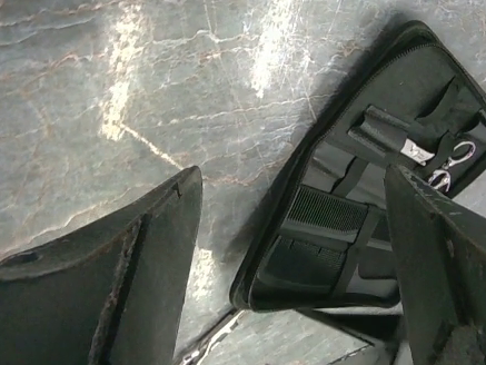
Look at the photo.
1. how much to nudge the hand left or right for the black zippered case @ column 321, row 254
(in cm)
1.9 cm to the right
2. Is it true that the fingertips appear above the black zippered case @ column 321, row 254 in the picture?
Yes
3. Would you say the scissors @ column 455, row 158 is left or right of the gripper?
Right
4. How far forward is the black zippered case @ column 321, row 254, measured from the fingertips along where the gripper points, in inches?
Approx. 1.9 in
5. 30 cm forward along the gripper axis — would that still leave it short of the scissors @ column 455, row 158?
No
